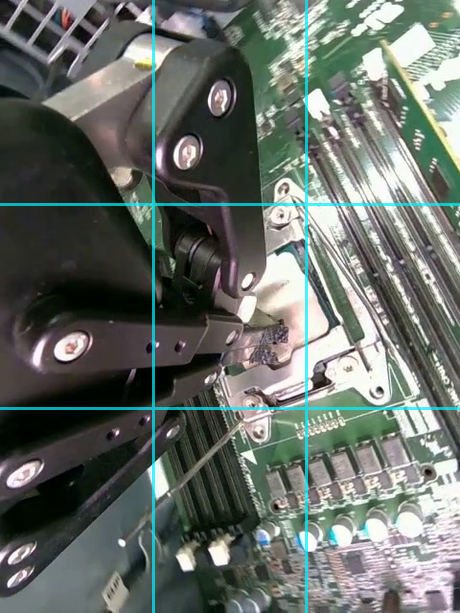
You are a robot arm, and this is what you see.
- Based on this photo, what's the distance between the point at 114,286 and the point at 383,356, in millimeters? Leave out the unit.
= 108
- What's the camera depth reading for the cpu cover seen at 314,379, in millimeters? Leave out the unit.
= 157
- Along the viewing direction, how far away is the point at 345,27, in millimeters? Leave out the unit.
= 157
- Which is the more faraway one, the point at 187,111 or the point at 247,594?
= point at 247,594
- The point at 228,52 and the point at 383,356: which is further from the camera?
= point at 383,356
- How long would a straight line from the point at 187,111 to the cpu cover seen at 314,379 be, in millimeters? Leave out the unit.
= 119
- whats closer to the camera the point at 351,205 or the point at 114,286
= point at 114,286
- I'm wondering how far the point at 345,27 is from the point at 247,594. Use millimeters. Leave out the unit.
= 250
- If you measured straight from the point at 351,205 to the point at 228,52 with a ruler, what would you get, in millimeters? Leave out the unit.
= 96
